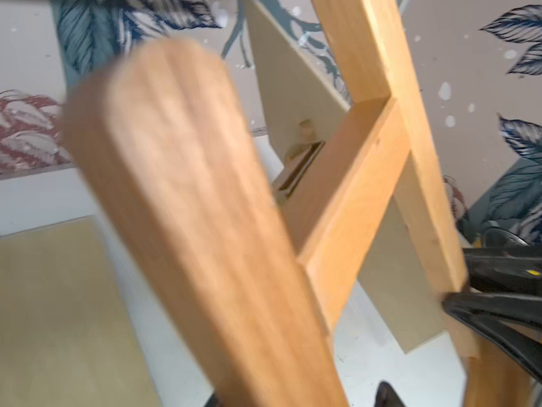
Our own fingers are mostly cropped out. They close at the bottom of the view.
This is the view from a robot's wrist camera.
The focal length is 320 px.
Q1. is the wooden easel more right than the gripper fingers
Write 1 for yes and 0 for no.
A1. 0

